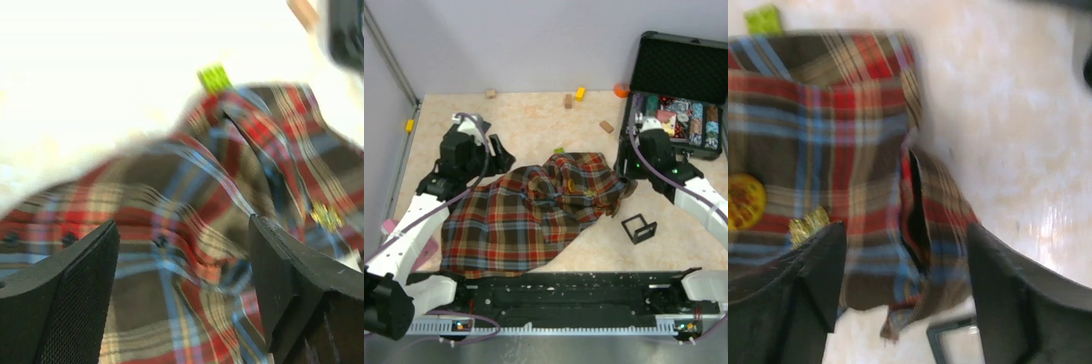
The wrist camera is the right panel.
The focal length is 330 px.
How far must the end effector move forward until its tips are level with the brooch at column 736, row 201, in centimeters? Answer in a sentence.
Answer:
The approach depth from the fingertips to the brooch at column 736, row 201 is about 7.1 centimeters.
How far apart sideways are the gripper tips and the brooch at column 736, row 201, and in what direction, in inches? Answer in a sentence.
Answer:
Measured sideways from the fingers, the position of the brooch at column 736, row 201 is 5.1 inches to the left.
